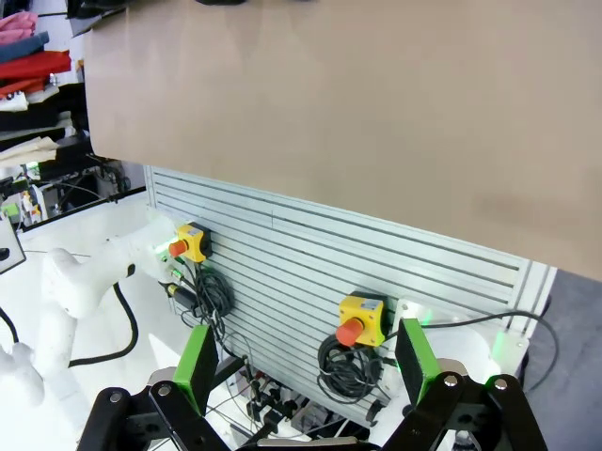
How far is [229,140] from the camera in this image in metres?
0.504

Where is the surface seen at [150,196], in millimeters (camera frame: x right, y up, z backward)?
(-477, 110, -1004)

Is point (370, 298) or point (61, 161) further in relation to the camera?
point (61, 161)

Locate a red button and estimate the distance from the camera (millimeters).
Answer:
(349,333), 549 millimeters

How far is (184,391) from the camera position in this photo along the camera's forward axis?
9.7cm

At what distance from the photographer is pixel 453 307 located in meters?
0.520

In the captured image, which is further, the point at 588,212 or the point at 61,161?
the point at 61,161

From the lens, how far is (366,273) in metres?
0.608

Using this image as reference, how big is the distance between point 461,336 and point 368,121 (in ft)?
1.223

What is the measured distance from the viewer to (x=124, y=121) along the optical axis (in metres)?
0.694

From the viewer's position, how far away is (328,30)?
34.8 centimetres

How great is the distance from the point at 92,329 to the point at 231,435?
937 mm

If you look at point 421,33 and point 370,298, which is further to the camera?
point 370,298

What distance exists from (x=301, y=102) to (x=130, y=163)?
281.5 centimetres

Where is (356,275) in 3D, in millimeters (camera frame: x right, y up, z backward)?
(103, -82, -623)

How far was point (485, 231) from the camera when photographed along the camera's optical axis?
1.066 feet

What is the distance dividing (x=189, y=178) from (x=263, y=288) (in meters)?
0.341

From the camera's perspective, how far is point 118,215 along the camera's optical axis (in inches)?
46.00
